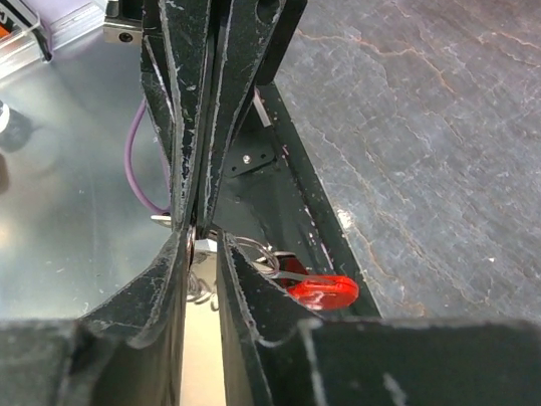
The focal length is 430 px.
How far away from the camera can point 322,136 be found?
55.4cm

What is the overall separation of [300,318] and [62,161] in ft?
2.052

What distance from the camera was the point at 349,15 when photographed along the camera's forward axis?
0.597m

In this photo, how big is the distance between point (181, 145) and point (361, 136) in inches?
16.99

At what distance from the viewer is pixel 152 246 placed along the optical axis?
0.548 meters

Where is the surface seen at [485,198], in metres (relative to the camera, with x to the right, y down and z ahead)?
(0.227, -0.005, 0.500)

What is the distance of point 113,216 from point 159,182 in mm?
78

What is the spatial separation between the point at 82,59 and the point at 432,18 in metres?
0.515

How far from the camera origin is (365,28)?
0.586m

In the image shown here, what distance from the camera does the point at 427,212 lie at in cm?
50.6

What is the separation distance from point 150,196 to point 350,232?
0.263 metres

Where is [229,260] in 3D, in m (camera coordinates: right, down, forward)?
(-0.011, 0.015, 0.114)

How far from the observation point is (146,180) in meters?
0.578

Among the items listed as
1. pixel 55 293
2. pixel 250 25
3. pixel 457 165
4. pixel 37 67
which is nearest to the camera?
pixel 250 25

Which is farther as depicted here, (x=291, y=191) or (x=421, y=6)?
(x=421, y=6)

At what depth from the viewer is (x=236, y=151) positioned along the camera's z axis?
1.844 feet

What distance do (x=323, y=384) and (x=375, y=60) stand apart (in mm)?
586

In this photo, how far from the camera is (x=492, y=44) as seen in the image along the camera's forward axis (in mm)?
549

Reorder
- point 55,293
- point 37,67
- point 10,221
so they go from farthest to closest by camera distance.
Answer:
1. point 37,67
2. point 10,221
3. point 55,293

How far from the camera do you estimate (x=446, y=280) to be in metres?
0.483

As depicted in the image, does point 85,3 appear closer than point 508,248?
No

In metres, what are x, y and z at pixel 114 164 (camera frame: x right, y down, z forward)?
(-0.223, -0.055, 0.595)

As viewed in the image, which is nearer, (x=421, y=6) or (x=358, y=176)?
(x=358, y=176)
